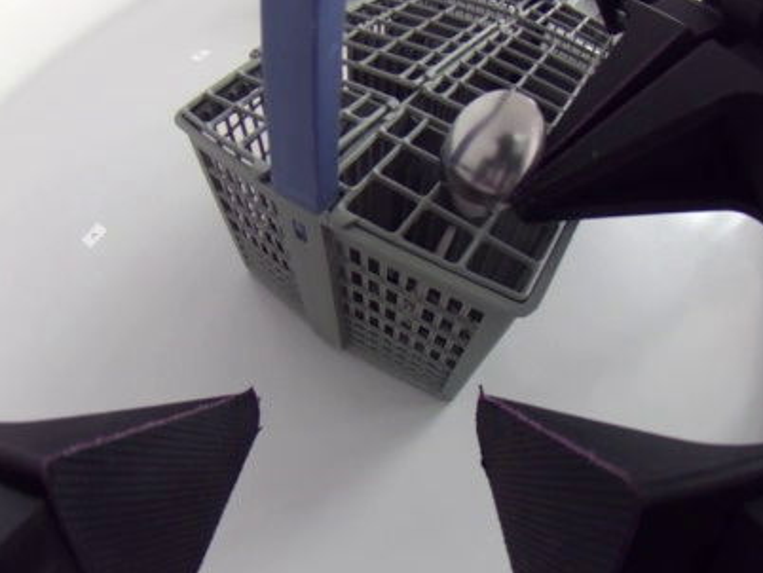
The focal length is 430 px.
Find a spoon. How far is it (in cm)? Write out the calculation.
Location: (494, 145)
Edges: (452, 126), (526, 174)
Apparent size = √((526 - 452)² + (174 - 126)²) = 88 px
True size ≈ 2.4 cm
Distance from the camera = focal length · true size / apparent size = 430 · 2.4 / 88 = 11.7 cm
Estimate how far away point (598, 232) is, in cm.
27.7
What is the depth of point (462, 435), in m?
0.209
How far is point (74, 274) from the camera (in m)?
0.242
